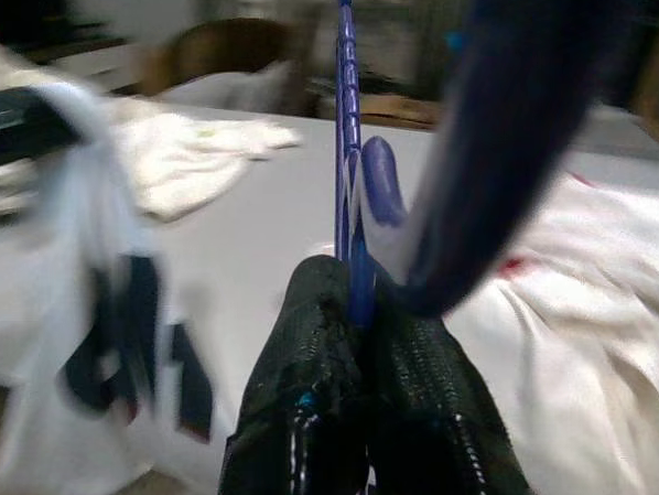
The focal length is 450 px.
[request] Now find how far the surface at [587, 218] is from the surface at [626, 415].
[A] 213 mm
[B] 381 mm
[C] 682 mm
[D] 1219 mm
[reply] A
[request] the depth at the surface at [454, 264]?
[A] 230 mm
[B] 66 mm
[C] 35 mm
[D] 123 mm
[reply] B
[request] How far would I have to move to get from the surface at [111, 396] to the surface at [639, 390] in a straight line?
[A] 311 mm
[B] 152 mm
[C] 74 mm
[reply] A
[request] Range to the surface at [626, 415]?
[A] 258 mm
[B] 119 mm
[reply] A
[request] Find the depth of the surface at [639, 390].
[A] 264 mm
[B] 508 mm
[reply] A
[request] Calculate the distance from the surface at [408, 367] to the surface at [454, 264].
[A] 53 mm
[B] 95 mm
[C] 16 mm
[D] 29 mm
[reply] C
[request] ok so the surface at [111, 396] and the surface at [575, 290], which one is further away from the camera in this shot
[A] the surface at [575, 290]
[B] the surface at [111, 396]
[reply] A
